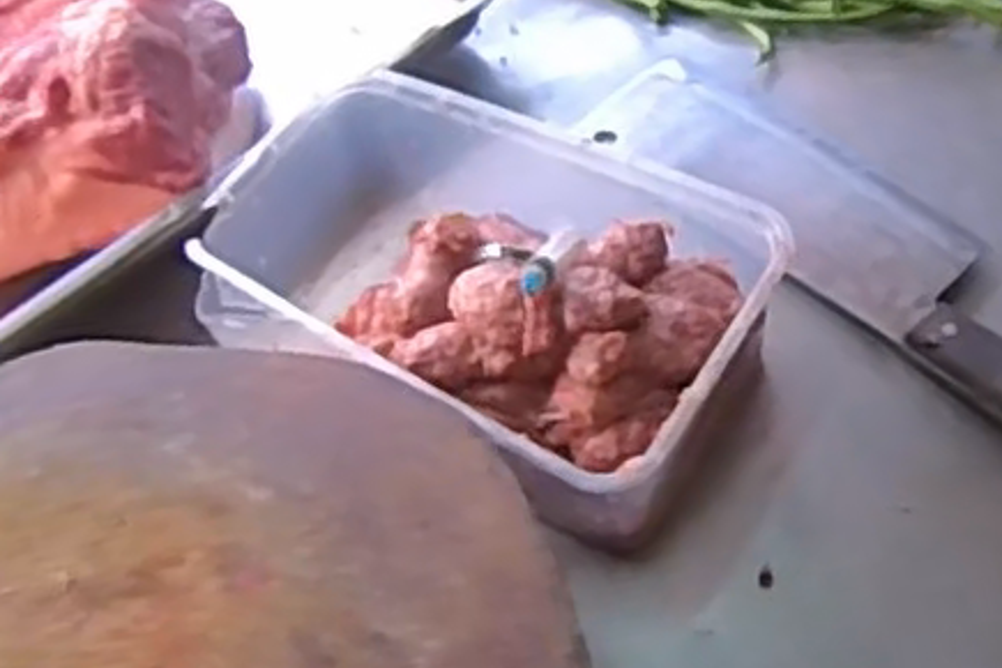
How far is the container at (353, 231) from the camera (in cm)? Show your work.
Opposite edges: (260, 146), (732, 407)
True span ≈ 24.4 cm
Span in the image = sqrt((732 - 260)^2 + (407 - 146)^2) = 539 px
Focal length ≈ 1450 px
Distance = focal length * true span / span in the image = 1450 * 24.4 / 539 = 65.6 cm
